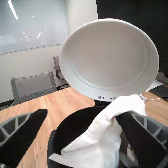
How far off is the white pedal bin at <71, 118> from whoever took this picture?
Answer: ~0.19 meters
Give me the range from the camera to the spot at <22, 54>.
Answer: ~2.10 meters
Give me the range from the camera to the spot at <45, 45>.
Answer: ~2.28 meters
From this vantage point, how far off is the spot at <43, 29>?
Answer: ~2.16 meters
Camera distance of the spot at <111, 11>?
Answer: ~0.97 meters
Estimate how far the spot at <72, 22> lies from the white pedal bin at <71, 118> in the physical scene.
Answer: ~2.43 meters
The spot at <72, 22> closer than 0.88 meters to the lens?
Answer: No
